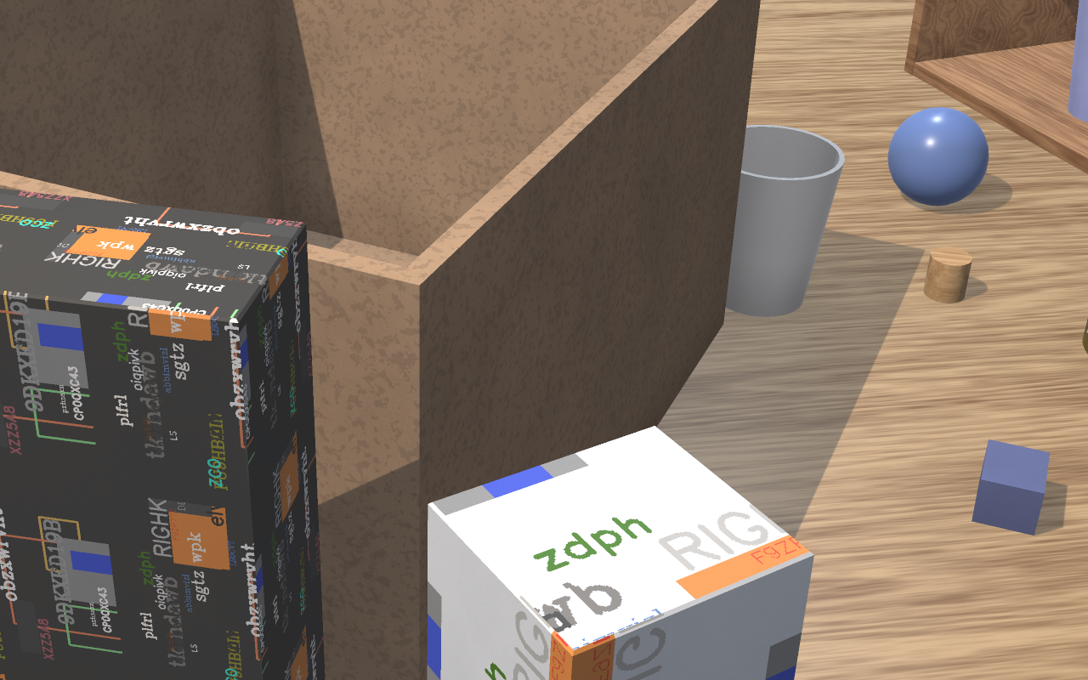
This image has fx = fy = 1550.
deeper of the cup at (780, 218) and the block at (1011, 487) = cup
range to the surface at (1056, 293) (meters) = 0.963
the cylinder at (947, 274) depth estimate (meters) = 0.937
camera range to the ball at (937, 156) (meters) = 1.024
